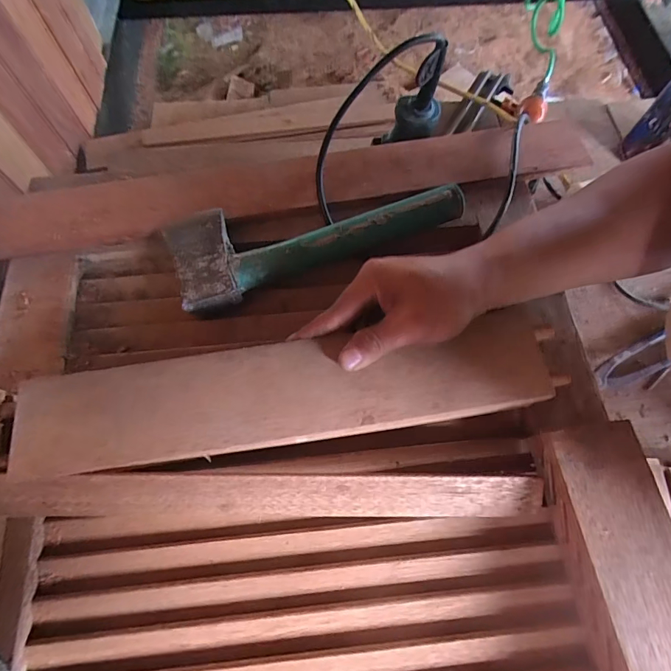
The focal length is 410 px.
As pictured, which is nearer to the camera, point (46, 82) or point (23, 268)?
point (23, 268)

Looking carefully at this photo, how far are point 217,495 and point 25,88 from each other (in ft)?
1.852

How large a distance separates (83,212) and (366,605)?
40.5 centimetres

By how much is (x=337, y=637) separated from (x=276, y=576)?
58 mm

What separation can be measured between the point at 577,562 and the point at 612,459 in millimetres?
73

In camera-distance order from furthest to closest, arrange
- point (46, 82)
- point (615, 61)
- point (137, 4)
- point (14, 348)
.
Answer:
1. point (615, 61)
2. point (137, 4)
3. point (46, 82)
4. point (14, 348)

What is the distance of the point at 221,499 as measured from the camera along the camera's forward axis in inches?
11.32

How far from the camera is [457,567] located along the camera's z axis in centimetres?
29.9

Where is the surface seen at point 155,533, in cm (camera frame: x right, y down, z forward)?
(-13.5, 14.9, 30.7)

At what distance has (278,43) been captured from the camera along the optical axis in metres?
1.968

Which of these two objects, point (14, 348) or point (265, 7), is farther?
point (265, 7)

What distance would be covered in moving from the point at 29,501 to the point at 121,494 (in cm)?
6.2

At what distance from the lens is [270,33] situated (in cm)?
192.1

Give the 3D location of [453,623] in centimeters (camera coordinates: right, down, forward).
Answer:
(8.3, 20.3, 28.8)

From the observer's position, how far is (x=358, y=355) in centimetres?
29.1

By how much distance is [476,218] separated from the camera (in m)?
0.400

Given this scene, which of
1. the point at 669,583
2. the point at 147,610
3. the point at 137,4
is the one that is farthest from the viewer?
the point at 137,4

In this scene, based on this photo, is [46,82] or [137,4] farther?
[137,4]

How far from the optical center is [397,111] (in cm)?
42.9

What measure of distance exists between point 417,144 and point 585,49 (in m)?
2.523

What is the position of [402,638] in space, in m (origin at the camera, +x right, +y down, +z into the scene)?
(0.046, 0.210, 0.283)

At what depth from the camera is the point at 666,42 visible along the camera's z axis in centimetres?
105.2

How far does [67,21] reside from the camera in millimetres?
605
